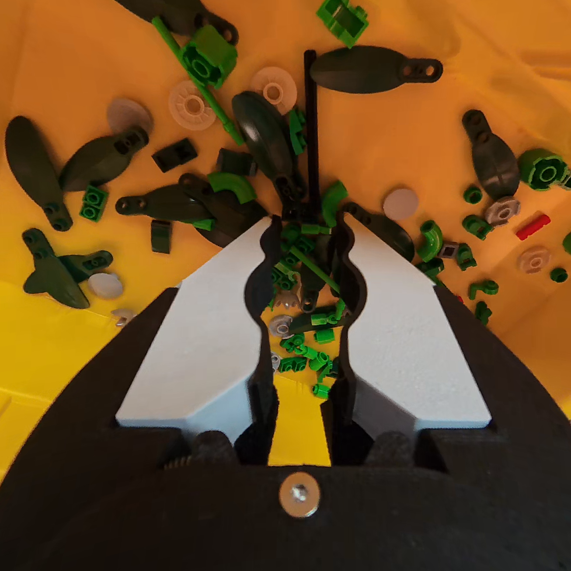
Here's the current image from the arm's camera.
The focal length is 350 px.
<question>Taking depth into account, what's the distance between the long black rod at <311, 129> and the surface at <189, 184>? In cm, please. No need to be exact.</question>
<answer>roughly 6 cm</answer>
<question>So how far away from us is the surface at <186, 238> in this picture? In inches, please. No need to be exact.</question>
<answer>The surface at <186, 238> sits about 7 in away.</answer>
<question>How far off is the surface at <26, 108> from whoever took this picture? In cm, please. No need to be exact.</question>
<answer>About 13 cm.</answer>
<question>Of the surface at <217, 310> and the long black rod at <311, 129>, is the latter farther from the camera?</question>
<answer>Yes.</answer>
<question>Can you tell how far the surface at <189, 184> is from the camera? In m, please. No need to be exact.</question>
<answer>0.15 m.</answer>
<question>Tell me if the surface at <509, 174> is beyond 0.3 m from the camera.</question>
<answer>No.</answer>
